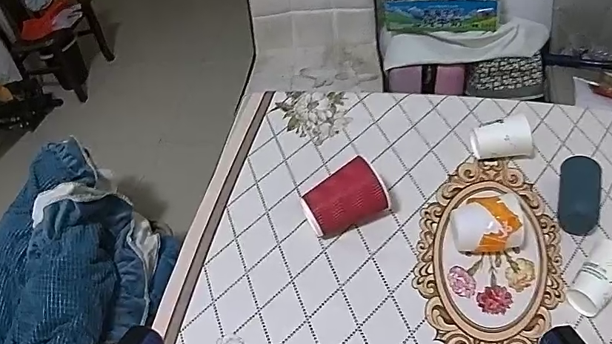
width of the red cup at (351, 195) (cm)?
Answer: 7.7 centimeters
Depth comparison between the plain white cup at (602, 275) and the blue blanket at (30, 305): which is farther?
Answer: the blue blanket
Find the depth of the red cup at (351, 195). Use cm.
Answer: 62.5 centimeters
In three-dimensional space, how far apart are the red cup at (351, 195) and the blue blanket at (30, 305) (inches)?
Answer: 32.3 inches
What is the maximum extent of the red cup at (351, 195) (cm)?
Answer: 11.3 centimeters
